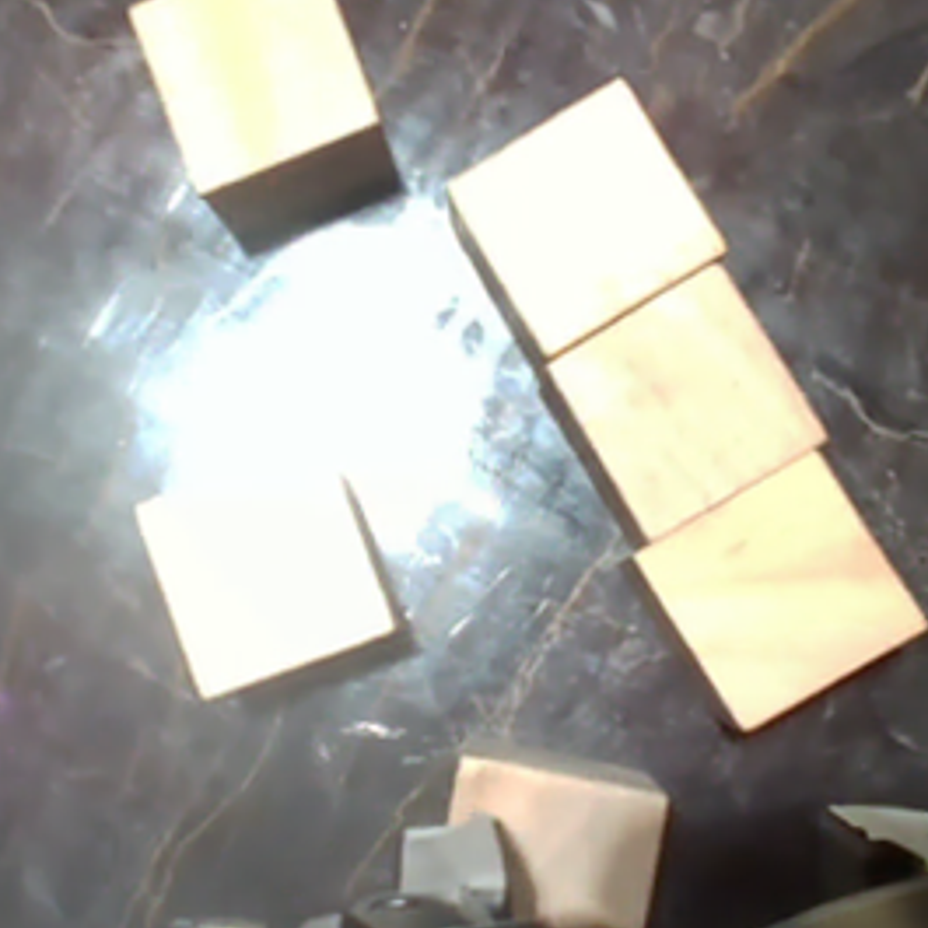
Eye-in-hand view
the light-tan wooden block located at column 586, row 225 aperture needed:
31 millimetres
